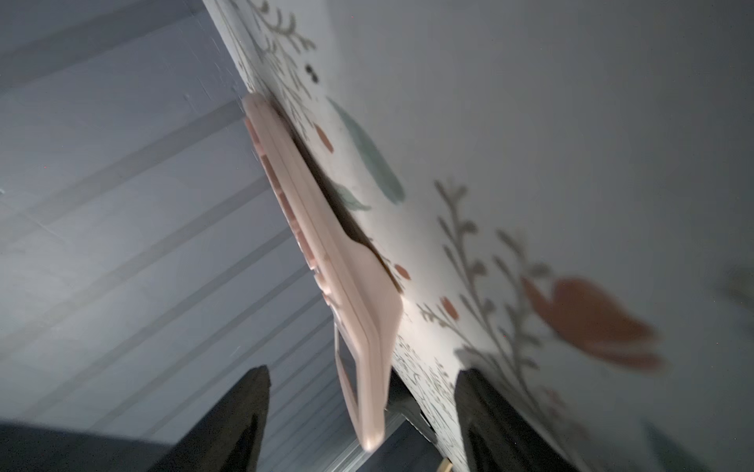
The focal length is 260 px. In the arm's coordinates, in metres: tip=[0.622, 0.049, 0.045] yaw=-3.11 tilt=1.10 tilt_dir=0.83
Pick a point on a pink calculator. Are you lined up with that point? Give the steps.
Pink calculator: pixel (355, 327)
Spot straight below the gripper: (370, 379)
Gap right in the picture ≈ -0.017 m
Gap up in the picture ≈ 0.003 m
Picture right, in the arm's axes = (cos(yaw), sin(yaw)) = (cos(-3.11), sin(-3.11)) = (-1.000, -0.032)
Picture up, in the arm's axes = (-sin(yaw), cos(yaw)) = (0.032, -1.000)
Move = gap right * picture right + gap up * picture up = -0.017 * (-1.000, -0.032) + 0.003 * (0.032, -1.000) = (0.017, -0.002) m
Target = tip + move = (0.622, 0.049) + (0.017, -0.002) = (0.639, 0.047) m
Length of the move = sqrt(0.017^2 + (-0.002)^2) = 0.017 m
Lined up (within 0.02 m)? 0.017 < 0.02, so yes
